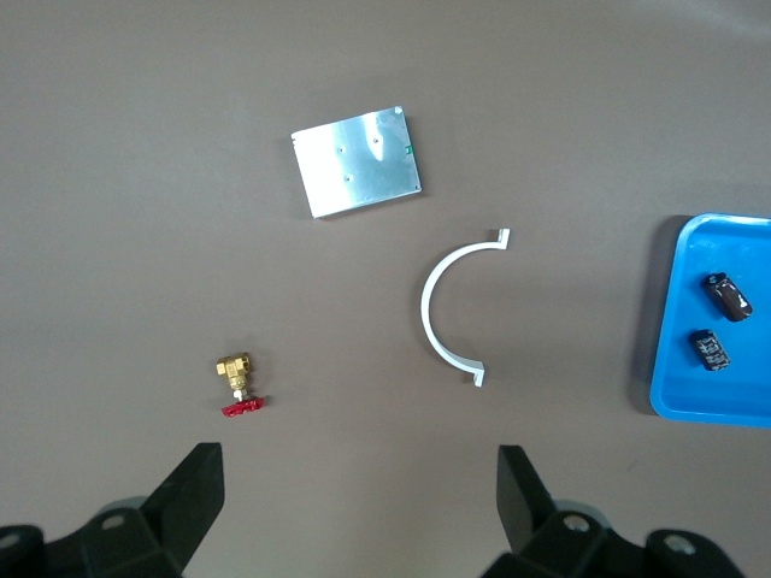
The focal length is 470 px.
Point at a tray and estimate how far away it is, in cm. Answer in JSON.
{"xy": [675, 375], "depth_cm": 61.4}
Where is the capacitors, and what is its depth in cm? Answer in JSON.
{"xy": [725, 295], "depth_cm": 57.2}
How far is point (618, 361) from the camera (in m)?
0.61
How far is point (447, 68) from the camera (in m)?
0.56
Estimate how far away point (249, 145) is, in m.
0.57
